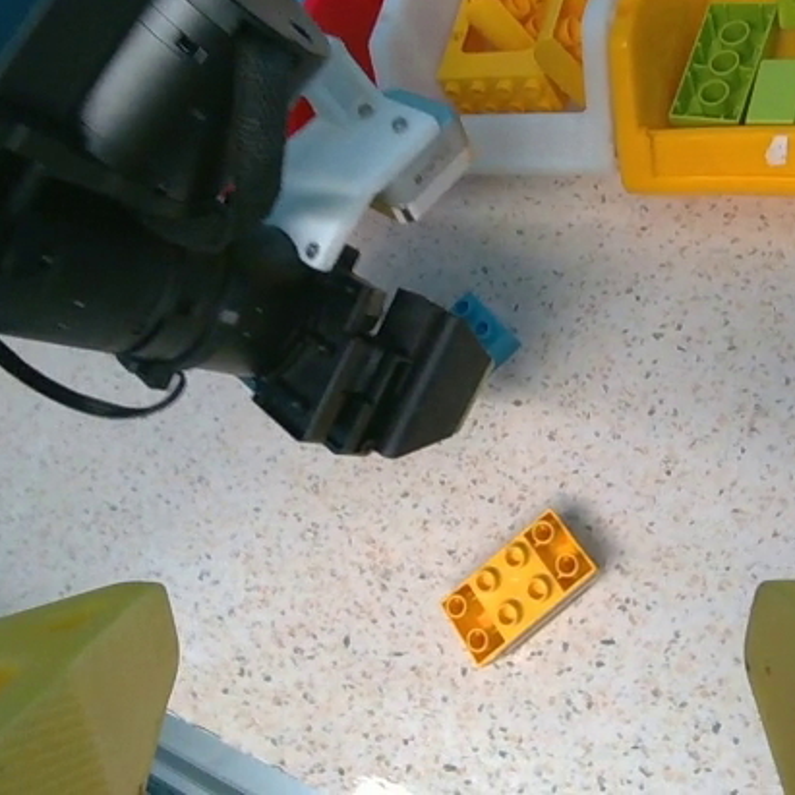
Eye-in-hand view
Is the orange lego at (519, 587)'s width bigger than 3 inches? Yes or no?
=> No.
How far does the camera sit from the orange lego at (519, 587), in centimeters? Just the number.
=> 30.6
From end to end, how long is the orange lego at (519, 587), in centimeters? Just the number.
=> 6.3
